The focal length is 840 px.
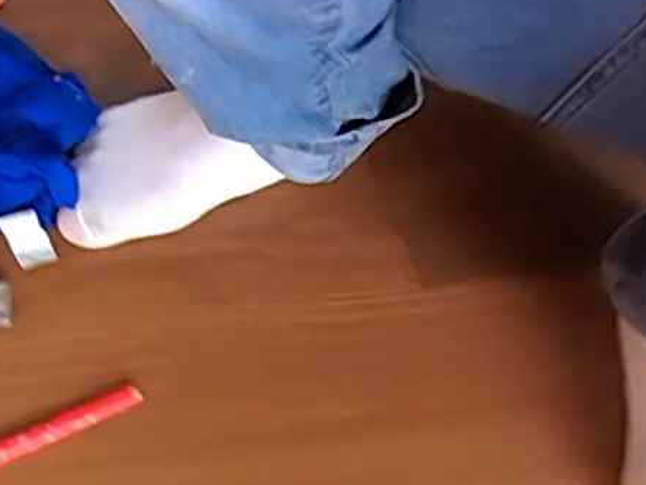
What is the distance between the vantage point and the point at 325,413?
542mm

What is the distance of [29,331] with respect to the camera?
1.661 feet

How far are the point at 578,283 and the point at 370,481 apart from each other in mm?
192

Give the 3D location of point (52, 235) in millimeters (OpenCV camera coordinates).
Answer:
(-175, -3, 529)

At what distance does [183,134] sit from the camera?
55.2 cm

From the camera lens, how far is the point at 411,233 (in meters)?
0.62

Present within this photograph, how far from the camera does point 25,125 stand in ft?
1.71

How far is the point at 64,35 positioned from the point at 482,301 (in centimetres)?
36.4

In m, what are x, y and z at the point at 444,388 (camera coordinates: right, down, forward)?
(0.066, 0.089, 0.571)

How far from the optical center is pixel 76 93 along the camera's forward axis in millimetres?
549

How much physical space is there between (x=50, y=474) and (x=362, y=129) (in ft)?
0.90

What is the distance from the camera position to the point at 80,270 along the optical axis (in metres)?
0.53

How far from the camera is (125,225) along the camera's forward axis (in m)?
0.53

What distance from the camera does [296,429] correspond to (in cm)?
53.0

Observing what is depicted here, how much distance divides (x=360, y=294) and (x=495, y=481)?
0.432 feet

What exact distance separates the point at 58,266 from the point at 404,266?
0.23m

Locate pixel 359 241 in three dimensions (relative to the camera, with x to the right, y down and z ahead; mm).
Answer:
(18, -1, 606)

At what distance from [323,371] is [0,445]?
20.6 cm
